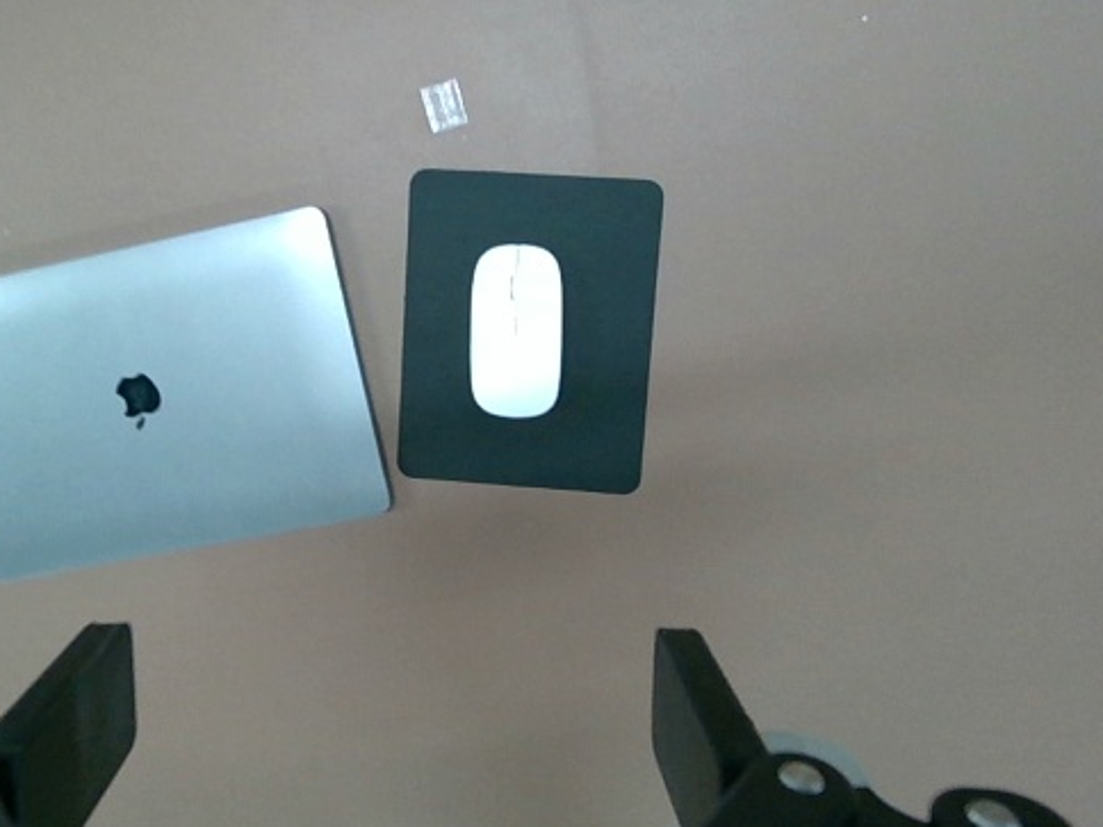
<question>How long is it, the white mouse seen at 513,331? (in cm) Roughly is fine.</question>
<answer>approx. 11cm</answer>
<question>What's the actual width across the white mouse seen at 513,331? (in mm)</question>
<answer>approx. 60mm</answer>
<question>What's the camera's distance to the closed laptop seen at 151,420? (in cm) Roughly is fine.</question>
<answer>approx. 60cm</answer>
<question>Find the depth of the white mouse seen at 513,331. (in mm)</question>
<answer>approx. 582mm</answer>
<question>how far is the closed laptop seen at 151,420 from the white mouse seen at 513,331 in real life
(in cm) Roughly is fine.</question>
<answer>approx. 25cm</answer>
